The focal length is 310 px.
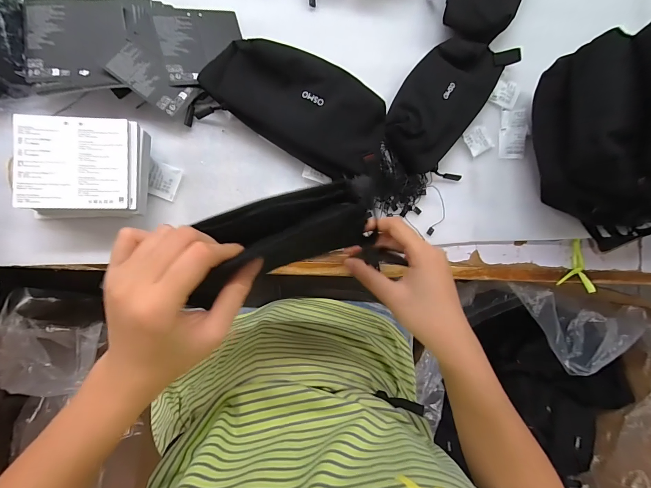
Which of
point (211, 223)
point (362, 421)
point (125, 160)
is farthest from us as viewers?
point (125, 160)

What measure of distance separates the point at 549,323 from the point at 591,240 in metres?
0.14

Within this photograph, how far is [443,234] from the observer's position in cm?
41.7

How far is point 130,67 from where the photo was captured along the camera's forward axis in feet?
1.11

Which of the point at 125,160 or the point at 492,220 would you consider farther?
the point at 492,220

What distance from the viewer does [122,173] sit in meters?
0.32

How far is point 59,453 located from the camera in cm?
21.8

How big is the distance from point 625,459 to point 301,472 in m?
0.93

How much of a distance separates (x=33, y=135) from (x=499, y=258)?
560 millimetres

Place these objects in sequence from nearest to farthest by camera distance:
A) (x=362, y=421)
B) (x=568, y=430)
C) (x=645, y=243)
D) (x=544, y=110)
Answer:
(x=362, y=421)
(x=544, y=110)
(x=645, y=243)
(x=568, y=430)

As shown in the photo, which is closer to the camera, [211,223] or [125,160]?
[211,223]

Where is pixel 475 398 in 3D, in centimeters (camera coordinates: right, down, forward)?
(13.2, 13.7, 27.4)

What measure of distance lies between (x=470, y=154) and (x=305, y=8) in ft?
0.96

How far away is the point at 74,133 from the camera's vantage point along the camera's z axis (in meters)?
0.31

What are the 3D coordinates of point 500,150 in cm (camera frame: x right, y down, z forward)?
(24.3, -13.0, 43.1)

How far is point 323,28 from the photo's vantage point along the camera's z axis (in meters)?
0.41

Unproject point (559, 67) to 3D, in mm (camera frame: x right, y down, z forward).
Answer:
(290, -218, 383)

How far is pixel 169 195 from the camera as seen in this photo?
366mm

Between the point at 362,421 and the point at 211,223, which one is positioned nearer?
the point at 211,223

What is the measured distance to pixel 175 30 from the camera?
362 millimetres

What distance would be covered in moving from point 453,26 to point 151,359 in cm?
50.6

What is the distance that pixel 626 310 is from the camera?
0.59m

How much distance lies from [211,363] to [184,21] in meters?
0.41
